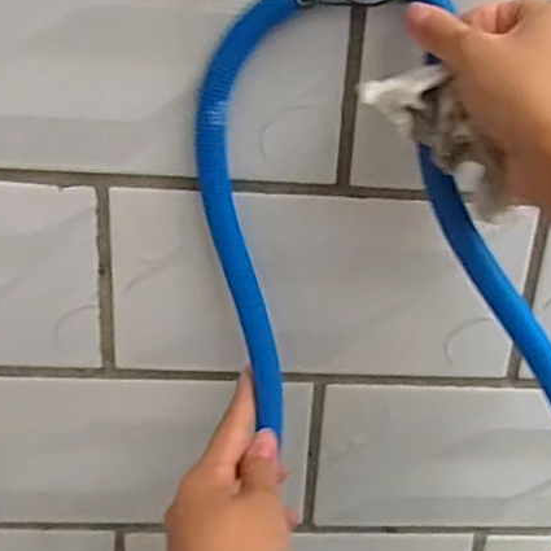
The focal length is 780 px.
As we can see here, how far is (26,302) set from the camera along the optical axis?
500 millimetres

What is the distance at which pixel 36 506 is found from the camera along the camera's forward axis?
0.593 m

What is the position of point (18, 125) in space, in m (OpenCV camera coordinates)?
(-0.143, -0.085, 0.441)

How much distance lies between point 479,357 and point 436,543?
0.206 m

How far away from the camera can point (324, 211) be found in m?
0.473

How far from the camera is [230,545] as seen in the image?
39.5cm

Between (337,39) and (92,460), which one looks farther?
(92,460)

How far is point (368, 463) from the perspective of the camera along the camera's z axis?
1.848ft

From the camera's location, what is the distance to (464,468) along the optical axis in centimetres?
55.6

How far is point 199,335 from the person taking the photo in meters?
0.499

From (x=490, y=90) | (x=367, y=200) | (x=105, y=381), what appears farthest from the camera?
(x=105, y=381)

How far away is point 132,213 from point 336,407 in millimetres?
193

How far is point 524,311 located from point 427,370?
125 millimetres

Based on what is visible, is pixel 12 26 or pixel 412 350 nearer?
pixel 12 26

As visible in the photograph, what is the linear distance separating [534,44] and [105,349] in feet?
1.075

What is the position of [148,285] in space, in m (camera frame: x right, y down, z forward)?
(-0.078, 0.006, 0.489)

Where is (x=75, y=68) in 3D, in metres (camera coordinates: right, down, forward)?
(-0.109, -0.113, 0.424)

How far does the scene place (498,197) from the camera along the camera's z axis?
348 mm

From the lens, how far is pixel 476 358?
20.16 inches

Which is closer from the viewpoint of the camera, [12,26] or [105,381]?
[12,26]

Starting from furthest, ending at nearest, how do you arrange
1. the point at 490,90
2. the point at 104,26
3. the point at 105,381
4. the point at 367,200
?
the point at 105,381, the point at 367,200, the point at 104,26, the point at 490,90

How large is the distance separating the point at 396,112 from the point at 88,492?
0.368 metres

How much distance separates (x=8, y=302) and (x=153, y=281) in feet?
0.302
